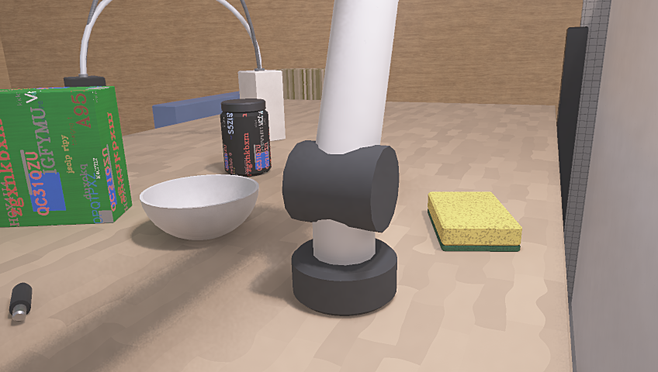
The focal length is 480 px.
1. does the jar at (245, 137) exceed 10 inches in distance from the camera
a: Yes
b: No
a
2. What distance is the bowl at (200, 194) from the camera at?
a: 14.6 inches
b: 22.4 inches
b
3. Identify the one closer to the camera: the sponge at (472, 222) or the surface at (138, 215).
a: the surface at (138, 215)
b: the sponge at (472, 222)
b
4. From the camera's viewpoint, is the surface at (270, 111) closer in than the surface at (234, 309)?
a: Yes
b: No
b
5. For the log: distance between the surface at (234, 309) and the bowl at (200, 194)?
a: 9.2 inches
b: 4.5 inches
a
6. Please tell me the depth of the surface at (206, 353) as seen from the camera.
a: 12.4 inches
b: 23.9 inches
a
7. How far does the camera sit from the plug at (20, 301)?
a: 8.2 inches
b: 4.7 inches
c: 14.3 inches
c
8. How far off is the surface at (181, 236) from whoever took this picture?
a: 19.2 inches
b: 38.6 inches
a
